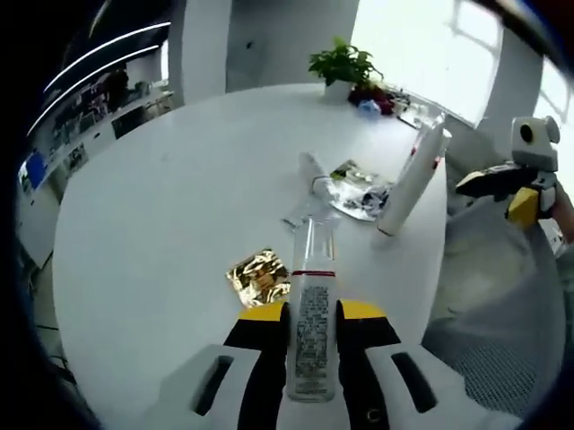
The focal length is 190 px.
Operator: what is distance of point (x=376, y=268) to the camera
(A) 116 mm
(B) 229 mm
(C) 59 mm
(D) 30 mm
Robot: B
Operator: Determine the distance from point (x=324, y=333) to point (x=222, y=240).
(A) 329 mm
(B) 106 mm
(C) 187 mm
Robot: C
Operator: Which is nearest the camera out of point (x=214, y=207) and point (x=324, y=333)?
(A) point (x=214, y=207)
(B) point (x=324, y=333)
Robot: B
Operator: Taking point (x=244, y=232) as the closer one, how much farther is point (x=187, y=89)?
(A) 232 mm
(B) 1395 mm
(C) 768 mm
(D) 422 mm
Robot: B
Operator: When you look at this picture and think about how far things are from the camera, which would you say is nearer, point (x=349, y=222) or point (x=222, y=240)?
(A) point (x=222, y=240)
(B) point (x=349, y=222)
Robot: A
